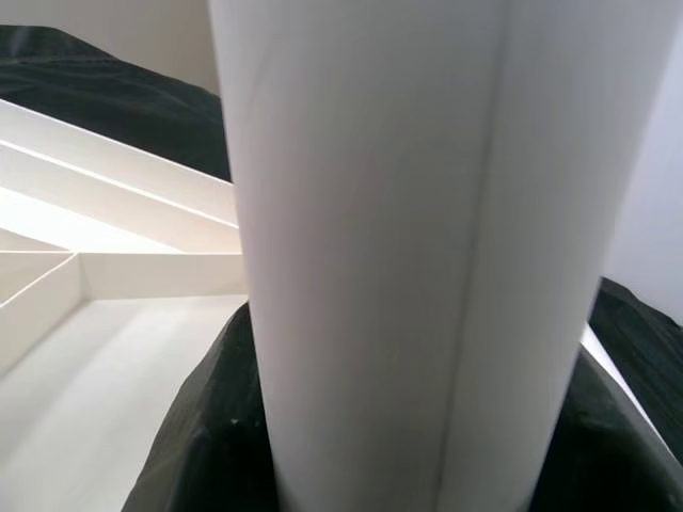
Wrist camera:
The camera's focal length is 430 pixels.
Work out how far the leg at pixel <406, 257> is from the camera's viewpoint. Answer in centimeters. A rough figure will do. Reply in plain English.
I'd estimate 5 cm.
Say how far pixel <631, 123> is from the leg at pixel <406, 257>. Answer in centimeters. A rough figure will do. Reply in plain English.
About 3 cm.
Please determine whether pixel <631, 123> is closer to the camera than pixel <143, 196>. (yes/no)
Yes
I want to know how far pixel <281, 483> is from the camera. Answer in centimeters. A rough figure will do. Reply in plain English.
Approximately 6 cm.
